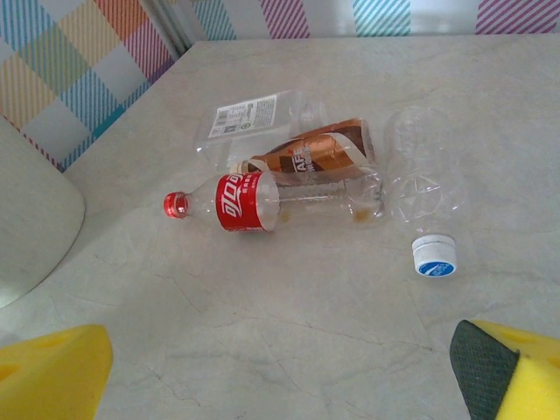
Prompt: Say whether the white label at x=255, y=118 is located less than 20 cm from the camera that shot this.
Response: nope

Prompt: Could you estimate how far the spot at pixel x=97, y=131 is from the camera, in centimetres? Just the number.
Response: 70

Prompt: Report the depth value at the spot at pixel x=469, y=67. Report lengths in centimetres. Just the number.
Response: 43

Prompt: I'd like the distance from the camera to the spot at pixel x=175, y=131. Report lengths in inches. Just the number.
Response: 22

